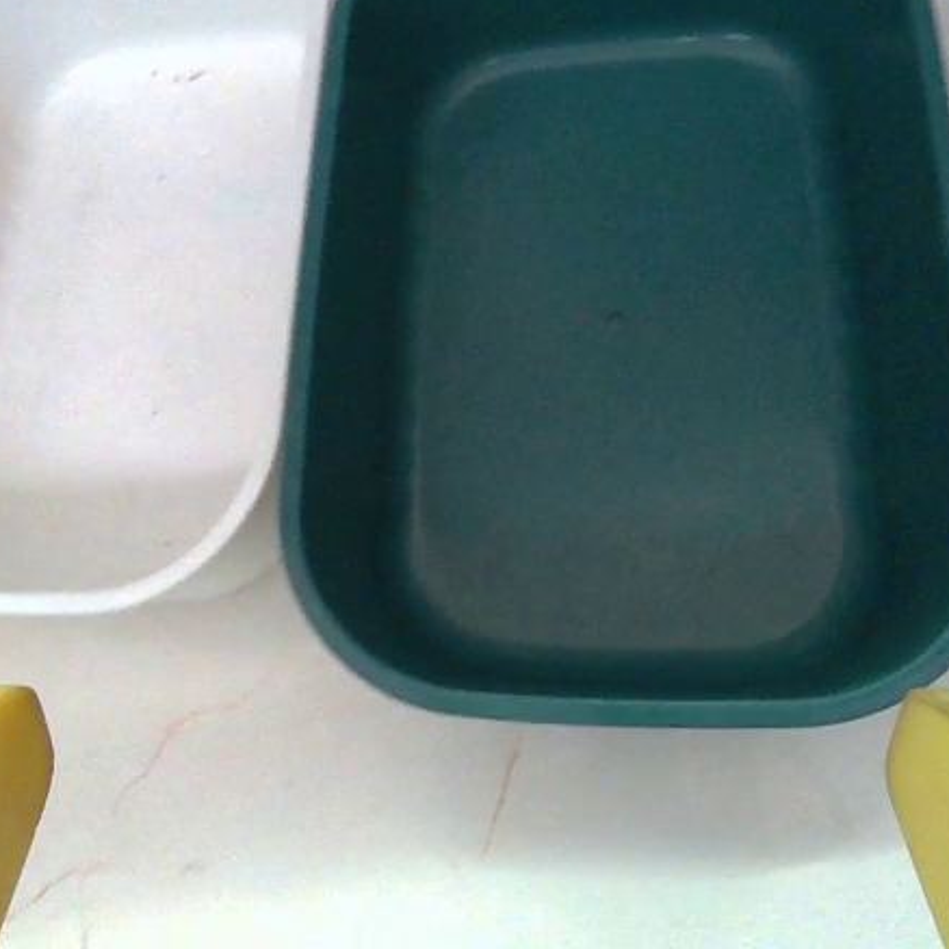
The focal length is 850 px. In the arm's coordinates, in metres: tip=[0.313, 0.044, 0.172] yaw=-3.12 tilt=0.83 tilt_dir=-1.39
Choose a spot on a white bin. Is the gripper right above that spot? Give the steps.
White bin: at (50, 278)
Going straight down, the gripper lands at: (543, 734)
Error right in the picture ≈ -0.188 m
Error up in the picture ≈ 0.162 m
Picture right, in the arm's axes = (cos(yaw), sin(yaw)) = (cos(-3.12), sin(-3.12)) = (-1.000, -0.022)
Picture up, in the arm's axes = (-sin(yaw), cos(yaw)) = (0.022, -1.000)
Move = error right × picture right + error up × picture up = -0.188 × (-1.000, -0.022) + 0.162 × (0.022, -1.000) = (0.192, -0.158) m
Goal = tip + move = (0.313, 0.044) + (0.192, -0.158) = (0.505, -0.114) m
Length of the move = √(0.192² + (-0.158)²) = 0.249 m
Lined up (within 0.02 m)? 0.249 ≥ 0.02, so no
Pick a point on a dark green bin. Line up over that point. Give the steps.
Dark green bin: at (655, 341)
Going straight down, the gripper lands at: (543, 734)
Error right in the picture ≈ 0.034 m
Error up in the picture ≈ 0.117 m
Picture right, in the arm's axes = (cos(yaw), sin(yaw)) = (cos(-3.12), sin(-3.12)) = (-1.000, -0.022)
Picture up, in the arm's axes = (-sin(yaw), cos(yaw)) = (0.022, -1.000)
Move = error right × picture right + error up × picture up = 0.034 × (-1.000, -0.022) + 0.117 × (0.022, -1.000) = (-0.031, -0.118) m
Goal = tip + move = (0.313, 0.044) + (-0.031, -0.118) = (0.282, -0.074) m
Length of the move = √((-0.031)² + (-0.118)²) = 0.122 m
Already lined up (within 0.02 m)? 0.122 ≥ 0.02, so no
